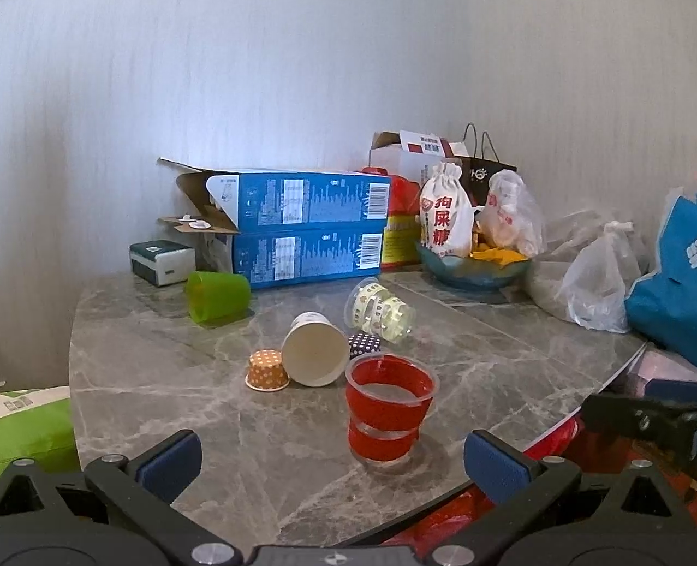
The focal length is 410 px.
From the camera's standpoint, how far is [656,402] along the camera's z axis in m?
0.130

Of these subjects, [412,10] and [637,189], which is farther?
[412,10]

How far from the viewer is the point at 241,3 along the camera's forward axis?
77.4 centimetres

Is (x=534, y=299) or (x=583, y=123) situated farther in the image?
(x=583, y=123)

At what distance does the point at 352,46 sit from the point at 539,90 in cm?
55.5

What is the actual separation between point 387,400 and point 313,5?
1005 millimetres

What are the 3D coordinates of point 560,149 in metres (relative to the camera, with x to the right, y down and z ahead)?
(0.606, -0.401, 1.016)

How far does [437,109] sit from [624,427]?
3.990 ft

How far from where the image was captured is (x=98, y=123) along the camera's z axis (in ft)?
2.251

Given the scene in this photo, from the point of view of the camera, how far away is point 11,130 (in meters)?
0.571

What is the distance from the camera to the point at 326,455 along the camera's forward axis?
12.77 inches

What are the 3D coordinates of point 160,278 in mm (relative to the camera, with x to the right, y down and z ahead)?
(-352, -16, 710)

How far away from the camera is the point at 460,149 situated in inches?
44.34

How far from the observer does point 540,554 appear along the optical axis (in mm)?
50

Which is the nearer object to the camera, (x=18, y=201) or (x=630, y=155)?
(x=18, y=201)

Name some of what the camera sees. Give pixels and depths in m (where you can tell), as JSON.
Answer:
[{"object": "fruit bowl", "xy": [474, 266], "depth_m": 0.732}, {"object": "white paper cup", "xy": [310, 350], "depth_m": 0.420}, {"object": "green cup", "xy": [217, 296], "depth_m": 0.561}, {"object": "patterned clear cup", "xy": [380, 310]}, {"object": "marble table", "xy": [168, 368], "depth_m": 0.441}, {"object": "red-banded clear cup", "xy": [390, 405]}]

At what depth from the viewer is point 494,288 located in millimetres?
784

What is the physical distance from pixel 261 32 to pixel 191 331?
2.397 ft
